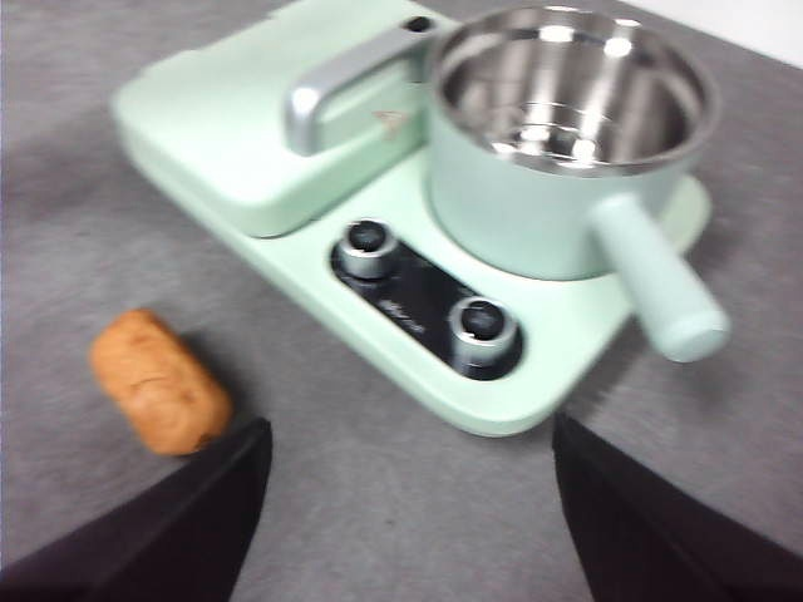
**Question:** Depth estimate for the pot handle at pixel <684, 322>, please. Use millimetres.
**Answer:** 242

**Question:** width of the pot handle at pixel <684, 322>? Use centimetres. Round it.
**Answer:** 3

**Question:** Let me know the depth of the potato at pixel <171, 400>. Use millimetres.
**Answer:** 300

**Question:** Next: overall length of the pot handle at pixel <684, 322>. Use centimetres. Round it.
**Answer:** 9

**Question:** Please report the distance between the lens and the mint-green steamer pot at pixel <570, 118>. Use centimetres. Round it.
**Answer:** 38

